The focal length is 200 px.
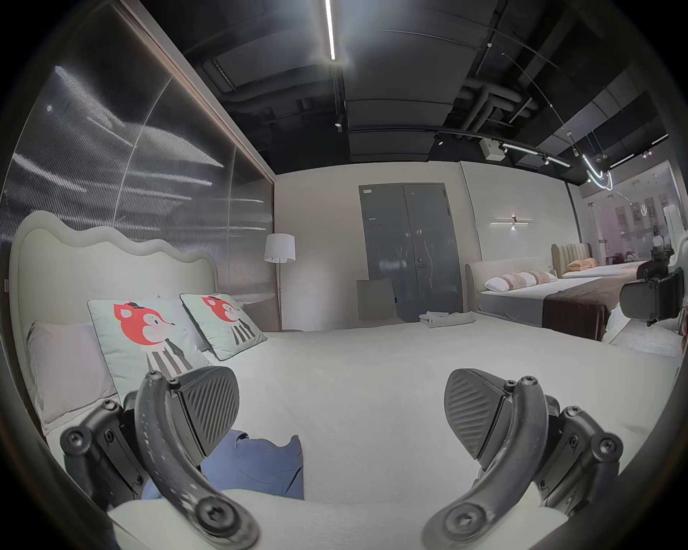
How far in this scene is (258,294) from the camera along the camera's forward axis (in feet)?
7.653

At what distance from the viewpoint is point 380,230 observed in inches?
115.99

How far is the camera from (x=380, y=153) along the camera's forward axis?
281.9 cm

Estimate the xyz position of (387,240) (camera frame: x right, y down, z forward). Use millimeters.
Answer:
(626, -499, 2932)

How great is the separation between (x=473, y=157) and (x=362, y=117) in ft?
7.976

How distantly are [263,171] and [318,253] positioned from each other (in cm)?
153.0

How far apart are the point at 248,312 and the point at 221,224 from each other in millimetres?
970

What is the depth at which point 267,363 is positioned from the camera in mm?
756

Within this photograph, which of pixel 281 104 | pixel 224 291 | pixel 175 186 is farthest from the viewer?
pixel 281 104

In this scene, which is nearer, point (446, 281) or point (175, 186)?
point (175, 186)

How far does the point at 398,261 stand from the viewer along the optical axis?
290.6 cm

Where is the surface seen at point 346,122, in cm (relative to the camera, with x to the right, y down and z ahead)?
(2.2, -193.8, 213.1)

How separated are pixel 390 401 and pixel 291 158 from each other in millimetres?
3700

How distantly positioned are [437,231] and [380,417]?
9.981 feet

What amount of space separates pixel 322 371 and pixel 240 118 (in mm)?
3835

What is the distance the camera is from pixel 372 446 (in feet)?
0.913

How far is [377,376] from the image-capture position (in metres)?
0.579

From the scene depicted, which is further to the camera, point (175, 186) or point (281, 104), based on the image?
point (281, 104)

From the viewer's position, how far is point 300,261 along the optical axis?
9.647ft

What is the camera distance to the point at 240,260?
1998 millimetres

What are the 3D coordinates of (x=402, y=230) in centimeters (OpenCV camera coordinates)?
(86.3, -66.9, 293.2)

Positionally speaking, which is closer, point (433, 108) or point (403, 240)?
point (433, 108)

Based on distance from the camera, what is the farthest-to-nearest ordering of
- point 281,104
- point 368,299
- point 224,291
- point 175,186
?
point 281,104 → point 368,299 → point 224,291 → point 175,186
